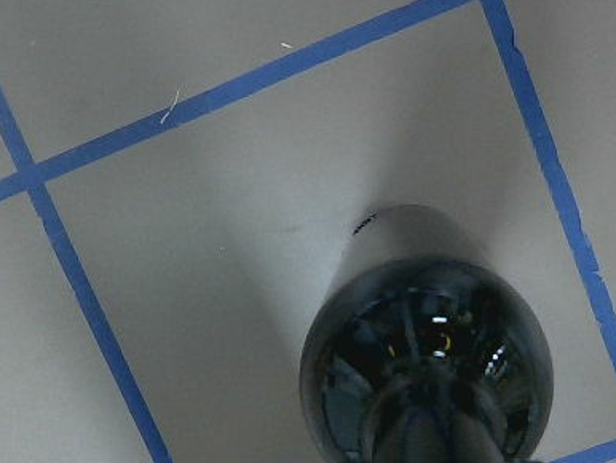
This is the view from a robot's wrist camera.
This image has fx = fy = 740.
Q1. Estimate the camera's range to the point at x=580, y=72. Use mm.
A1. ~333 millimetres

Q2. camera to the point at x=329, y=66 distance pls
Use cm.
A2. ~35.2 centimetres

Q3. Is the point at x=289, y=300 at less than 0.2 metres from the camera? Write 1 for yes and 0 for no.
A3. 0

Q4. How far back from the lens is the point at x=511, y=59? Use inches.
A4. ~13.3 inches

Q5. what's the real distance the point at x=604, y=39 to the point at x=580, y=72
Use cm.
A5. ~1.8 centimetres

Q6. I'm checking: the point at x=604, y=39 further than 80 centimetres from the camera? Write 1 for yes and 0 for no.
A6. 0

